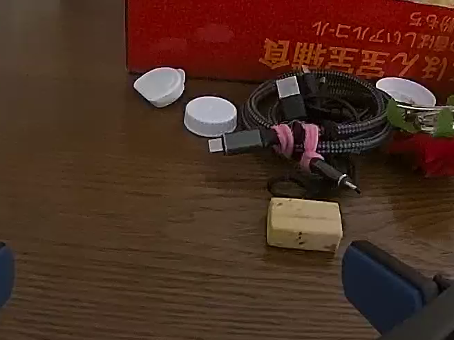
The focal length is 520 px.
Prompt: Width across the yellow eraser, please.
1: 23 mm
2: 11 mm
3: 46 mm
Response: 1

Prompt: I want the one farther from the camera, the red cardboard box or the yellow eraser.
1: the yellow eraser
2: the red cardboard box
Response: 2

